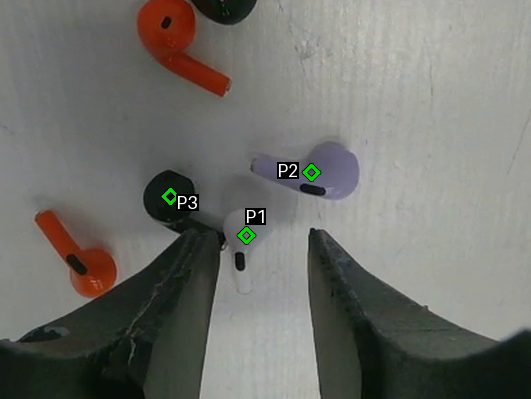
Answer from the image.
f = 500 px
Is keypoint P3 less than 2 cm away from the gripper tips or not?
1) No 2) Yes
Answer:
1)
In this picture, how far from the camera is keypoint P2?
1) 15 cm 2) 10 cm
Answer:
1)
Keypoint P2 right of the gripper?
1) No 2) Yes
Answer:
2)
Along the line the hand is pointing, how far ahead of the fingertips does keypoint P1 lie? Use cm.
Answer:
1 cm.
